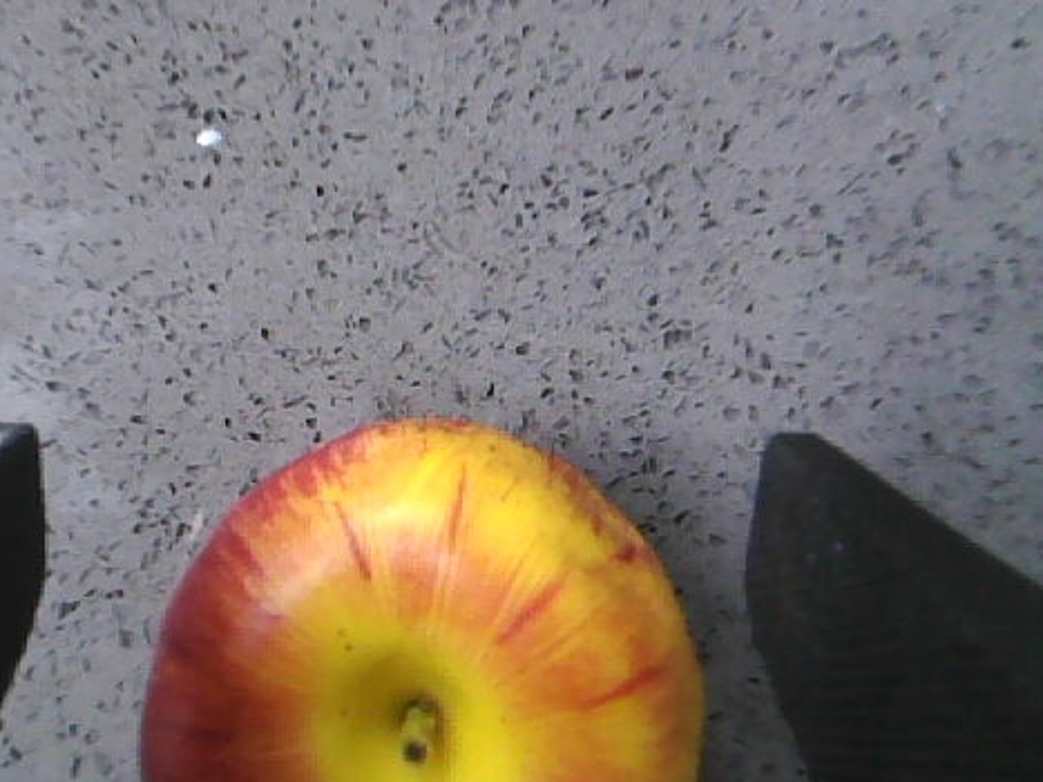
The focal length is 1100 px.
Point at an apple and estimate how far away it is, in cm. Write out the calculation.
Location: (425, 615)
Opposite edges: (166, 612), (682, 612)
Size in pixels = 682 - 166 = 516 px
Physical size ≈ 6.4 cm
Depth = focal length · physical size / size in pixels = 1100 · 6.4 / 516 = 13.6 cm
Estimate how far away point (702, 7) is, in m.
0.211
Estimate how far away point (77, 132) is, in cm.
20.8
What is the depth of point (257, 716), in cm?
12.8
